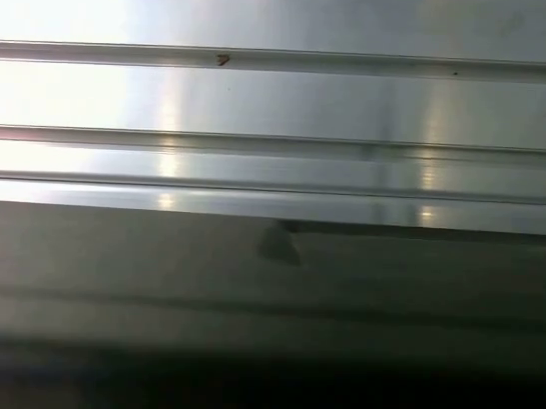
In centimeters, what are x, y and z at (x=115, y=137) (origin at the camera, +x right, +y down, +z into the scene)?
(-8.3, -3.5, 20.9)

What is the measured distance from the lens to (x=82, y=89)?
0.644ft

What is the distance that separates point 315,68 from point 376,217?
0.086 meters

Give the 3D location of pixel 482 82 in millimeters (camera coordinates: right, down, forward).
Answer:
(101, -59, 192)

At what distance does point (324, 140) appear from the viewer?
8.03 inches

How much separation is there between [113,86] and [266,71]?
76 mm

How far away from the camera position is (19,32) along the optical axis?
0.609ft

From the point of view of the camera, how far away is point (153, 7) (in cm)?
18.8

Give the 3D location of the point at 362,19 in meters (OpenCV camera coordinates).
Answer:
(0.042, -0.086, 0.187)

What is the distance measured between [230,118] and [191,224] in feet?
0.214

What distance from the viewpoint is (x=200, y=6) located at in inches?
7.42

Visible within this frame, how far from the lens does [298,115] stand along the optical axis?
0.198 meters

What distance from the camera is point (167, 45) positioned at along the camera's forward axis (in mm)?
190

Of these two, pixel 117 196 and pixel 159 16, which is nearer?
pixel 159 16

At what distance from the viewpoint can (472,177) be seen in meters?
0.212

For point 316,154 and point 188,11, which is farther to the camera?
point 316,154

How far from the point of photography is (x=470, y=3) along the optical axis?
0.186 m

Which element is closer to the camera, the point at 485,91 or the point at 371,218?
the point at 485,91

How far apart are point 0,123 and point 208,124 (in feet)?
0.359

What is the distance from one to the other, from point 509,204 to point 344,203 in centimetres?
8.9

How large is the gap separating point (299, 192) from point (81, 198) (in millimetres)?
124
